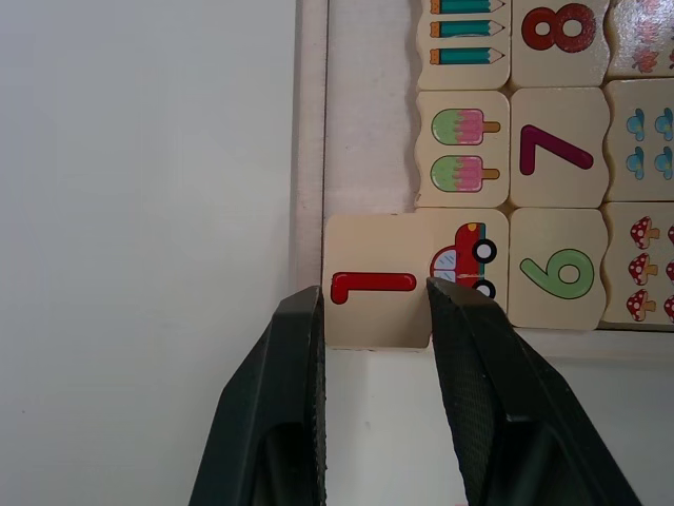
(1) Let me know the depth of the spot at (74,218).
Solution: I'd say 142 mm.
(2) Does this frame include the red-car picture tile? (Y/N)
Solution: Y
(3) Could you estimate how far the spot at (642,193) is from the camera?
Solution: I'd estimate 121 mm.
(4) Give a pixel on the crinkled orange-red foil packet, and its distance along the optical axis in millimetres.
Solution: I don't see a crinkled orange-red foil packet.
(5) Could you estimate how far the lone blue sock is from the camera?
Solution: I can't spot any lone blue sock.
